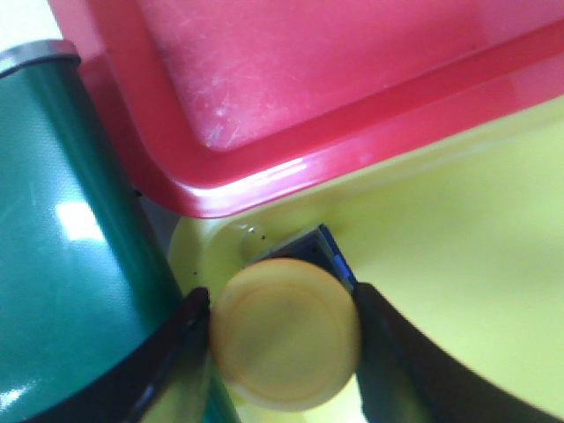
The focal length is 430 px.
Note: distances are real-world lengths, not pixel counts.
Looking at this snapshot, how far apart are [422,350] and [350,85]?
4.88 inches

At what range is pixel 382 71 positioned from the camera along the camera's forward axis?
0.177m

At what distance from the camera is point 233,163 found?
17.4cm

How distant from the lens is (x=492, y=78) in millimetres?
146

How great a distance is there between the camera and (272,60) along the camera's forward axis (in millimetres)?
181

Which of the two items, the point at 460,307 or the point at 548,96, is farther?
the point at 460,307

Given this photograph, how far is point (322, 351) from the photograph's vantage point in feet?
0.330

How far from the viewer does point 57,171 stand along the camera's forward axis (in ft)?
0.422

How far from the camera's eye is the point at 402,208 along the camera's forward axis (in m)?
0.188

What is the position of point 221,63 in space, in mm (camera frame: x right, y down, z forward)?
(-24, -58, 183)

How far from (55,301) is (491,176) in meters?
0.169

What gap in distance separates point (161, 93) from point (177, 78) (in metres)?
0.012

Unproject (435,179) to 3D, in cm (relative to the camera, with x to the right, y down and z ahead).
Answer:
(6.6, -0.9, 18.4)

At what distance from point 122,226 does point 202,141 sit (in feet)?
0.216

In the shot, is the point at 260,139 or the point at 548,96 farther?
the point at 260,139

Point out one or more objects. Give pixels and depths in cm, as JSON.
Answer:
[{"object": "yellow plastic tray", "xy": [458, 265], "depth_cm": 18.9}]

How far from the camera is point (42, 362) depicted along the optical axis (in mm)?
140

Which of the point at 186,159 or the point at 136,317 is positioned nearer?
the point at 136,317
